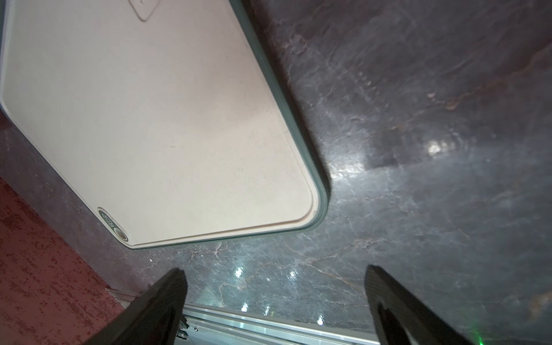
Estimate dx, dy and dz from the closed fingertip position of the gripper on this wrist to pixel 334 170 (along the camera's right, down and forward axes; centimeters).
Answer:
(4.3, -5.0, 4.2)

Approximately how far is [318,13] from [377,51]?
0.115 feet

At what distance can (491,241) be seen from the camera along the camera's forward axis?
119 mm

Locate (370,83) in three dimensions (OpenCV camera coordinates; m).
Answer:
(0.053, -0.044, 0.105)

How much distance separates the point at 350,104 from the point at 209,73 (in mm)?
93

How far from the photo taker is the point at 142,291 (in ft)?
1.713

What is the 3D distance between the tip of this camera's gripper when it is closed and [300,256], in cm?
10.9

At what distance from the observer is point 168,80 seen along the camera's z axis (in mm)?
146

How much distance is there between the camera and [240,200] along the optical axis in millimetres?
178

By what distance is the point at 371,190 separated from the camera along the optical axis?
13.4 cm

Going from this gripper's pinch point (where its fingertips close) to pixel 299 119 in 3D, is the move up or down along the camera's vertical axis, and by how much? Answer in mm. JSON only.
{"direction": "up", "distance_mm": 82}

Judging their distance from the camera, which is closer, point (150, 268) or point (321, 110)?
point (321, 110)

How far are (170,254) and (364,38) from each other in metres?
0.369

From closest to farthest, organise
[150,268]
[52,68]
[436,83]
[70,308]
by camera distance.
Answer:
1. [436,83]
2. [52,68]
3. [150,268]
4. [70,308]

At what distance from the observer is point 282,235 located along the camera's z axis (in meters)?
0.191

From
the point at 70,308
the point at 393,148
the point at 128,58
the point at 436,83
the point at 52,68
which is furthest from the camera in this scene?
the point at 70,308

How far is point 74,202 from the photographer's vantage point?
1.314 ft

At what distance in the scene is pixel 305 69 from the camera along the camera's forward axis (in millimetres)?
114

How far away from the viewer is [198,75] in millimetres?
135

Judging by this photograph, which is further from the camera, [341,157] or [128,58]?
[128,58]

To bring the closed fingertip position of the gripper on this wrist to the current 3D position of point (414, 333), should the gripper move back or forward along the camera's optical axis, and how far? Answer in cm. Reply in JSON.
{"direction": "back", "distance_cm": 3.1}

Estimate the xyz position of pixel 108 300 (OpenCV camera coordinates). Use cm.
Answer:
(-58.0, 42.8, 68.2)

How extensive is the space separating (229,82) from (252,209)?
0.101 meters

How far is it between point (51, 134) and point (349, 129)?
38.8 centimetres

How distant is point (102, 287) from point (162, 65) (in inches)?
34.36

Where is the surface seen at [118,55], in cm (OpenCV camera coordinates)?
(-12.2, -8.5, 15.3)

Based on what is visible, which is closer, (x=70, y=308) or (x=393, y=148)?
(x=393, y=148)
